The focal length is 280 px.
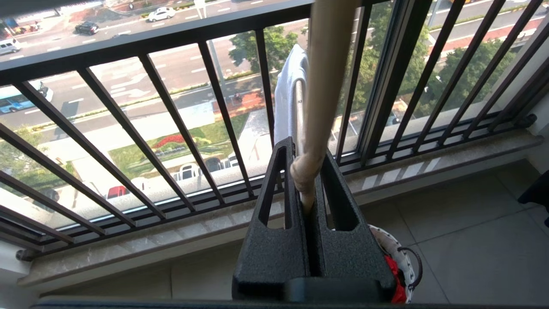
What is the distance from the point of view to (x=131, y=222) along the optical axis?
3.149 ft

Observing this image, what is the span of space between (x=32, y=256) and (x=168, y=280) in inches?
18.53

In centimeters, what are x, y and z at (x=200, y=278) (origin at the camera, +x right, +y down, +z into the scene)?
(-32.4, 48.6, 114.6)

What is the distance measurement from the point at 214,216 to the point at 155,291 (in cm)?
43.9

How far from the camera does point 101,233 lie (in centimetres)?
95.4

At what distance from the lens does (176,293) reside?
44.51 inches

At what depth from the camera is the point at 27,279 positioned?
95.6 centimetres

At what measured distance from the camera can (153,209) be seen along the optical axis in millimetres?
937

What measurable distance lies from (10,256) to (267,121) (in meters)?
0.958

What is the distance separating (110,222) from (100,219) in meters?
0.038

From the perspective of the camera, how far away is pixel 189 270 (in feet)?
3.814

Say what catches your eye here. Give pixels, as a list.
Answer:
- hanger [326, 77]

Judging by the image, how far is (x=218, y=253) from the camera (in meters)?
1.188

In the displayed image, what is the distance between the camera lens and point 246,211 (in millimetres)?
1039

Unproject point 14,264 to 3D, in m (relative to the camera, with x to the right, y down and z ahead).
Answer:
(-0.879, 0.344, 0.919)
